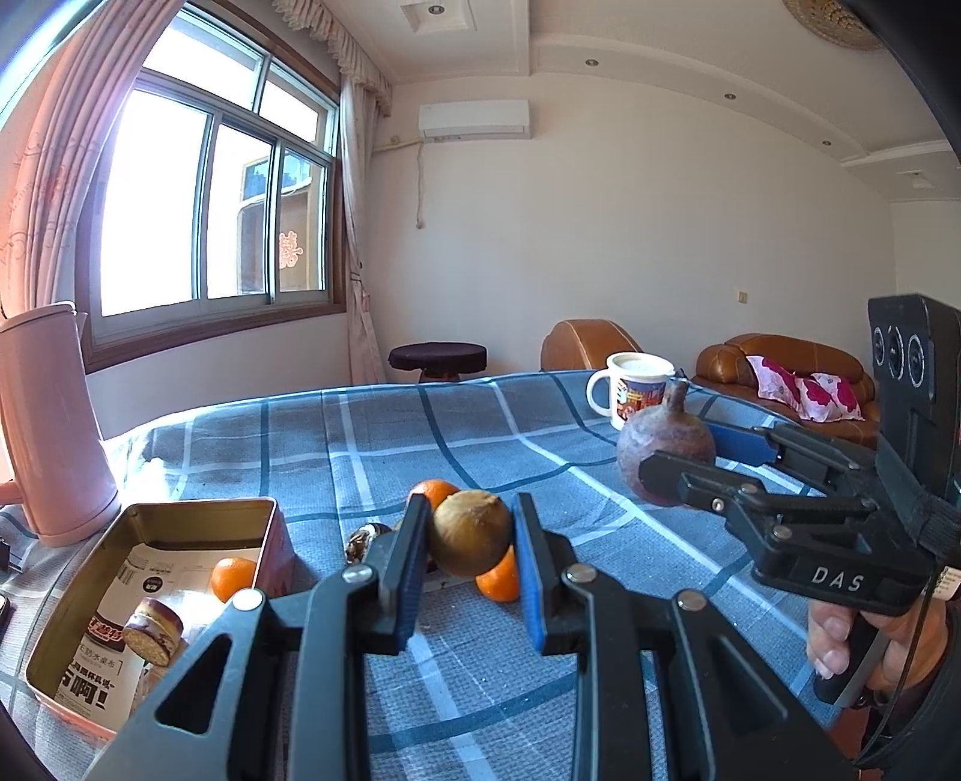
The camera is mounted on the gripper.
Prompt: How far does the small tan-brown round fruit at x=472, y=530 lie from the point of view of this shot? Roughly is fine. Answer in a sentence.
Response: I'd say 0.10 m.

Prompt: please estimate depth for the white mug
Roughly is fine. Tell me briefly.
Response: 0.45 m.

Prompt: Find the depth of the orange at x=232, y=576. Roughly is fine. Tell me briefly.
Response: Around 0.17 m.

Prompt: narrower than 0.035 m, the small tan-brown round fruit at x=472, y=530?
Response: yes

